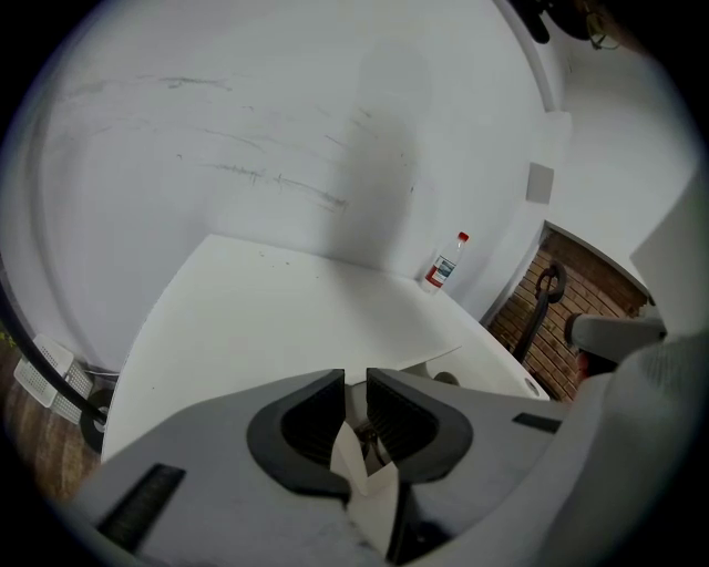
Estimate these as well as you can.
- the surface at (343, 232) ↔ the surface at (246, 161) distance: 269 mm
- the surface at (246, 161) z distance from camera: 246 mm
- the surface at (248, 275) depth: 243 mm
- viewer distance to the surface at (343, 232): 416 mm
